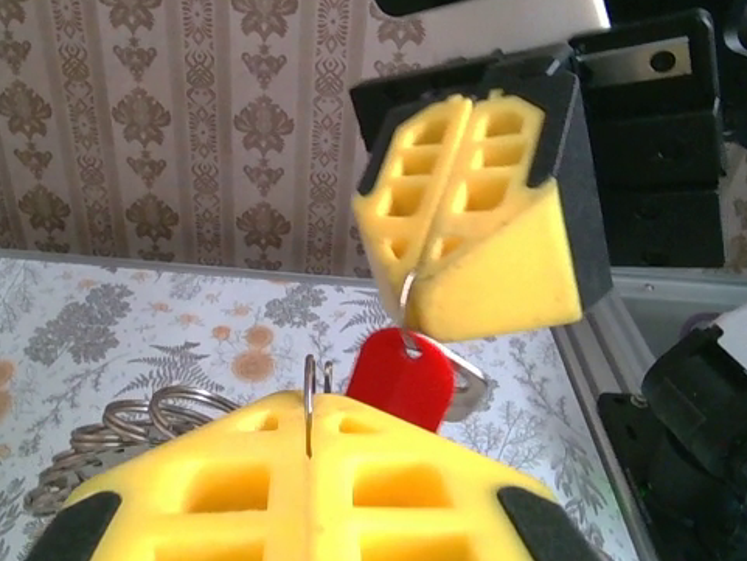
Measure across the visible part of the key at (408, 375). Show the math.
True span ≈ 2.2 cm
Opposite edges: (357, 354), (453, 395)
Span in pixels = √((453 - 357)² + (395 - 354)²) = 104 px
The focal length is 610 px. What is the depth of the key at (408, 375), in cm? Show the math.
Depth = focal length × true span / span in pixels = 610 × 2.2 / 104 = 12.9 cm
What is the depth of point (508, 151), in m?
0.140
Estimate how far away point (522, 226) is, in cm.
12.4
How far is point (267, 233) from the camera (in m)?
0.758
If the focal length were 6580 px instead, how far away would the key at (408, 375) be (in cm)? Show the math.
Depth = focal length × true span / span in pixels = 6580 × 2.2 / 104 = 139.2 cm
